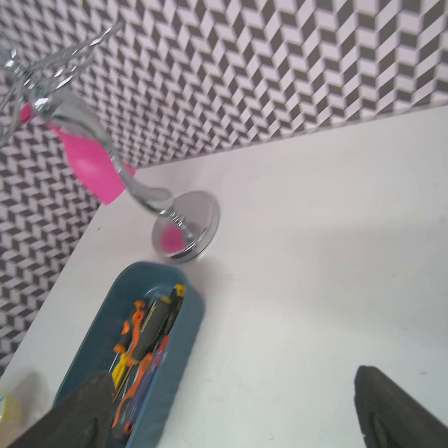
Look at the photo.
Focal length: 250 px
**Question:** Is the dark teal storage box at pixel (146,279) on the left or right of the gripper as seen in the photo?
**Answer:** left

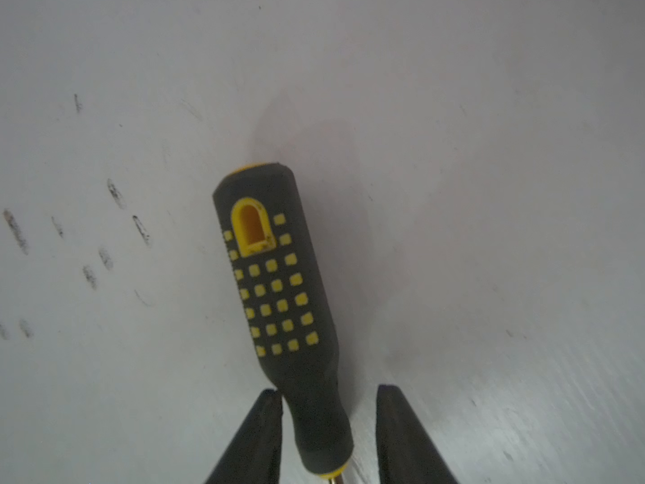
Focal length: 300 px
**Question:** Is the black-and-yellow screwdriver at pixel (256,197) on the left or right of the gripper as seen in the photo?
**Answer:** left

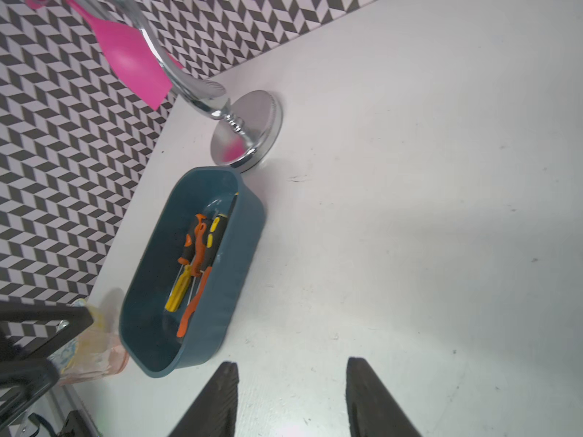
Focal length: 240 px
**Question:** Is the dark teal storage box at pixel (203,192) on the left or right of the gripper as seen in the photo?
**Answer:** left

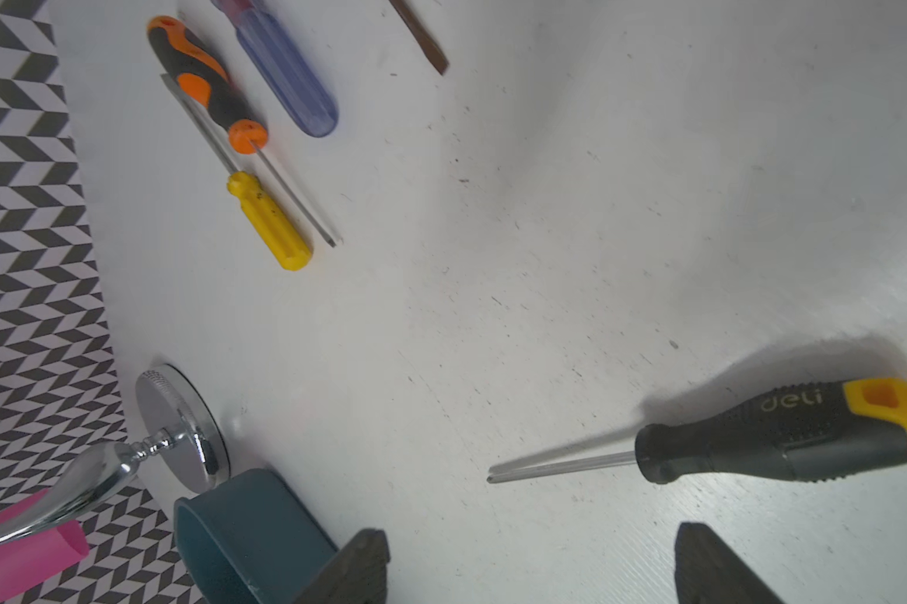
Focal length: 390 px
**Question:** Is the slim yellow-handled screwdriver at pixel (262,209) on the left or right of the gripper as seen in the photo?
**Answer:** left

